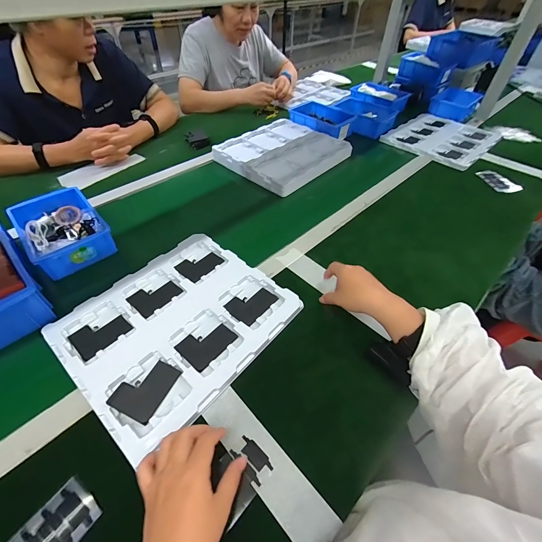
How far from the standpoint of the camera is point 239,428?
1.209ft

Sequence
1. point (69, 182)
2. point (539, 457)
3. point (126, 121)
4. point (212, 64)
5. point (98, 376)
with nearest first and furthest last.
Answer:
point (539, 457) → point (98, 376) → point (69, 182) → point (126, 121) → point (212, 64)

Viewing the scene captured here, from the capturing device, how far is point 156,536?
249 millimetres

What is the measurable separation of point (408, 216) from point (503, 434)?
1.554 feet

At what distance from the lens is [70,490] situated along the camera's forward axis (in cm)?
32.0

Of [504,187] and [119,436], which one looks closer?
[119,436]

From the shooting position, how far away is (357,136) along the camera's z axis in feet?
3.181

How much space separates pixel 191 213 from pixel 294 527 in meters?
0.666

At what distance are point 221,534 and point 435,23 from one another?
294.5 cm

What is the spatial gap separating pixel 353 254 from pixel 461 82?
1169 mm

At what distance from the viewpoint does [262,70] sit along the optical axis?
125.3 centimetres

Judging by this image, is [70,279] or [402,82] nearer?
[70,279]

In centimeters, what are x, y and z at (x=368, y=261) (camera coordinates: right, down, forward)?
(19.9, -1.9, 58.5)

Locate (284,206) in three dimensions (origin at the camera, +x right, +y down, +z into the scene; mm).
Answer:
(36, -167, 741)

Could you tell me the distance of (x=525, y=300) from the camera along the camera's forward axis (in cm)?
79.6

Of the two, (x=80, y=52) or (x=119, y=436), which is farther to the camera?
(x=80, y=52)

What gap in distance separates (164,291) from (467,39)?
1596mm

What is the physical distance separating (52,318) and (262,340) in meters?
0.351

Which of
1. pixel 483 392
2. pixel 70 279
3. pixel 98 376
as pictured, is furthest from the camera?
pixel 70 279

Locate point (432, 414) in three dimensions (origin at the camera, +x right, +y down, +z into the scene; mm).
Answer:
(195, 173, 344)

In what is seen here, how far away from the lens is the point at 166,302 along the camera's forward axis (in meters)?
0.494

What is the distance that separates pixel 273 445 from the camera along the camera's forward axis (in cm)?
35.6

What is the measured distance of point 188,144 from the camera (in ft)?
2.937
